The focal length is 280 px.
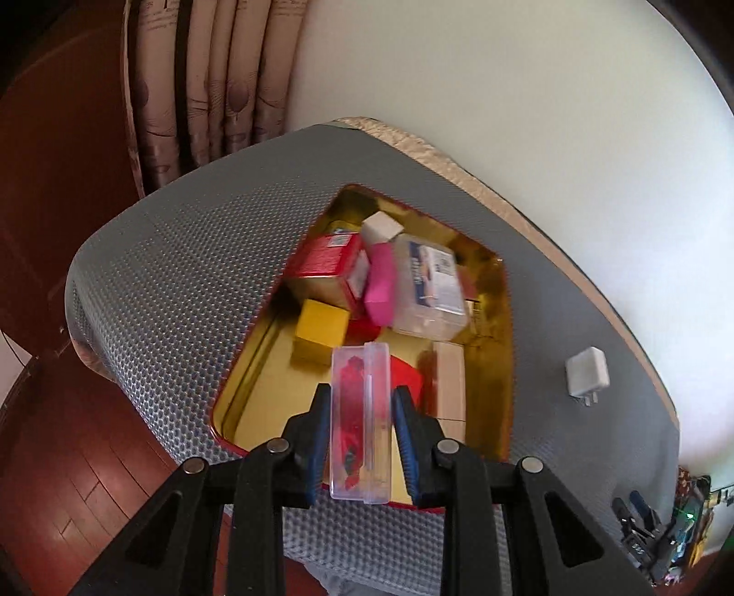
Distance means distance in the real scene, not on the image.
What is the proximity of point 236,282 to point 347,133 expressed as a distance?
0.359 metres

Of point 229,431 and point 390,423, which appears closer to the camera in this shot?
point 390,423

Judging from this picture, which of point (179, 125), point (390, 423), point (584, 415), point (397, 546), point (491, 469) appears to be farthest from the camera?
point (179, 125)

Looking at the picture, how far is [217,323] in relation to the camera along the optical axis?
0.647 ft

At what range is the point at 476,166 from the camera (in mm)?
473

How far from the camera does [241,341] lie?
198 millimetres

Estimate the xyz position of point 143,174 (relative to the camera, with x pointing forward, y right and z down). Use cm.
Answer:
(42.7, -48.7, -31.6)

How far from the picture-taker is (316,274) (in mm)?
185

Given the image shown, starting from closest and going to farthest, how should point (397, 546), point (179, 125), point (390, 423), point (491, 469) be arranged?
point (491, 469), point (390, 423), point (397, 546), point (179, 125)

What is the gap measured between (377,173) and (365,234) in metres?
0.169

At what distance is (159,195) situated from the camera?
0.793 ft

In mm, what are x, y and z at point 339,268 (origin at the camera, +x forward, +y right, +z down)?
(183, -14, -31)

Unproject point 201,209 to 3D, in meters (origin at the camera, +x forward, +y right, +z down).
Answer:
(0.246, -0.168, -0.112)

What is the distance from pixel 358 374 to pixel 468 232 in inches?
12.77

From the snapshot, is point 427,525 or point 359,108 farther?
point 359,108

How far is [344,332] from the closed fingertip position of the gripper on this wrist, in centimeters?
6.4

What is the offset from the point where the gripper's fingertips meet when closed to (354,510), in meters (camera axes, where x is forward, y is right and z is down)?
(0.031, -0.004, 0.101)

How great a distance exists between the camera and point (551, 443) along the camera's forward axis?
235 mm

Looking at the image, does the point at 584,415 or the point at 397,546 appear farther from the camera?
the point at 584,415

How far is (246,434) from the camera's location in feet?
0.550

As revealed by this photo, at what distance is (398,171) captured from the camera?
15.41 inches

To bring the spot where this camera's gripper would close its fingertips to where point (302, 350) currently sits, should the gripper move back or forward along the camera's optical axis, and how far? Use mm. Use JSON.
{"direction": "forward", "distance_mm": 67}

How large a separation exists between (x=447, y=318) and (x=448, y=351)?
2.7cm

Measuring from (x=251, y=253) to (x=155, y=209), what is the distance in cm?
13.9

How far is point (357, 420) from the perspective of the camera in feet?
0.347

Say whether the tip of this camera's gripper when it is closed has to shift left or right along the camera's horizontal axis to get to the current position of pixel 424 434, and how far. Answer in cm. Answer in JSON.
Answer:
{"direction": "right", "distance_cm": 1.9}

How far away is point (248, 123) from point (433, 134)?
452mm
